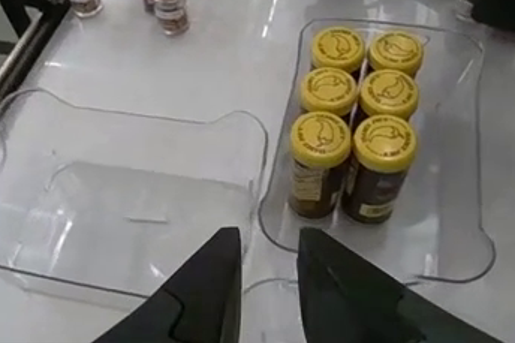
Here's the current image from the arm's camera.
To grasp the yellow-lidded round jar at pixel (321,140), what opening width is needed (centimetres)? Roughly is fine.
4 centimetres.

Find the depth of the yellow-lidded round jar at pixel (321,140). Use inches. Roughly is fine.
15 inches.

